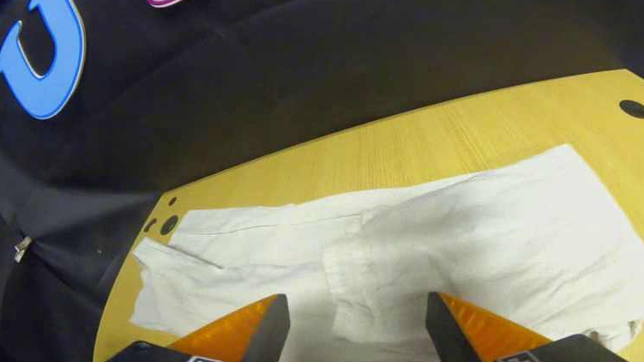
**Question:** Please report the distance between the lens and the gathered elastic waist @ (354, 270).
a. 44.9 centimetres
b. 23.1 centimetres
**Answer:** b

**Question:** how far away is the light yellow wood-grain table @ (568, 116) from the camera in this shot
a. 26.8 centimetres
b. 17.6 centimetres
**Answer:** a

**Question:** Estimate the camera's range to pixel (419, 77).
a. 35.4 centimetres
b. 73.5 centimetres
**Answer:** a

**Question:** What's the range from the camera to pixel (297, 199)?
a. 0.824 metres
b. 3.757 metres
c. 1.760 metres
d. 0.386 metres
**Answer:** d

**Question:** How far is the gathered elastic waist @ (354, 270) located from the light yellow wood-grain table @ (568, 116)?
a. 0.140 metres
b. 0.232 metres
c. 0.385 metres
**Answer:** c

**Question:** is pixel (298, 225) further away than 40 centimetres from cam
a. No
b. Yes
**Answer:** a

